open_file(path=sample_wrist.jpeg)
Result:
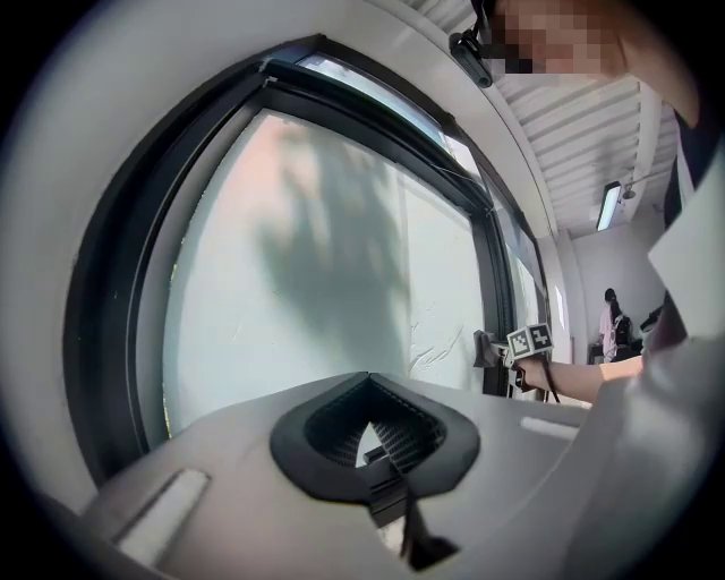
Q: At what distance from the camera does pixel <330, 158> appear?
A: ~325 millimetres
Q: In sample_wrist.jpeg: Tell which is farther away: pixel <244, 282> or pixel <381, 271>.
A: pixel <381, 271>
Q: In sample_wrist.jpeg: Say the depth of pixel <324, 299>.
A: ~268 millimetres
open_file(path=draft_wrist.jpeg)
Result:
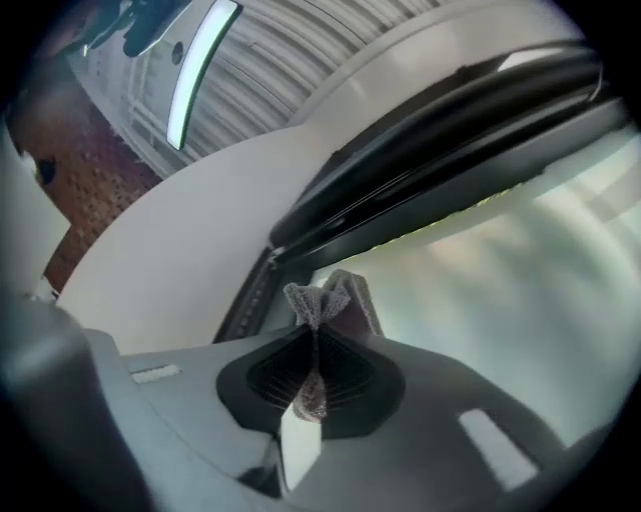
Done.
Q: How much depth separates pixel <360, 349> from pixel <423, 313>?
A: ~39 millimetres
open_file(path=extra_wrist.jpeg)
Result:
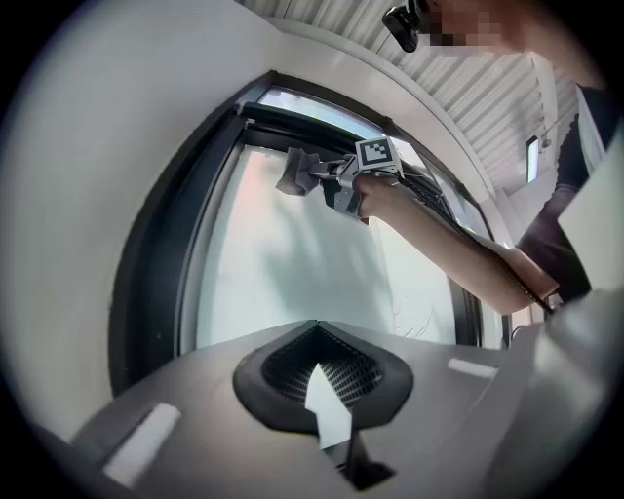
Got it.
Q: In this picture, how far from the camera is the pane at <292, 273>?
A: ~278 millimetres
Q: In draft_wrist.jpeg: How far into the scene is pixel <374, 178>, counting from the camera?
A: ~147 millimetres
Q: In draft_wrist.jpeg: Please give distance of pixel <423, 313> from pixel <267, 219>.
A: ~409 millimetres
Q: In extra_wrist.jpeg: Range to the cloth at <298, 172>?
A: ~307 millimetres
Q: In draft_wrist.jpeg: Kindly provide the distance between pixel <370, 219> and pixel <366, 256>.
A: ~60 millimetres
